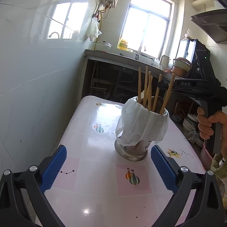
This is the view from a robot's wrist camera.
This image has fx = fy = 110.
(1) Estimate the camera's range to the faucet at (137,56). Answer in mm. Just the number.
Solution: 1416
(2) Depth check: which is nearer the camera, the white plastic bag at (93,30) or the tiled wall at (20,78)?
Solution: tiled wall
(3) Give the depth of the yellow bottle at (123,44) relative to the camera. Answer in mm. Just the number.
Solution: 1464
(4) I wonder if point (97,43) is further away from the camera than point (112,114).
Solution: Yes
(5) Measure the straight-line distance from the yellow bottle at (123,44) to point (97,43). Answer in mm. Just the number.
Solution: 476
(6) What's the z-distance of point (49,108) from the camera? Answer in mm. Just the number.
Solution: 603
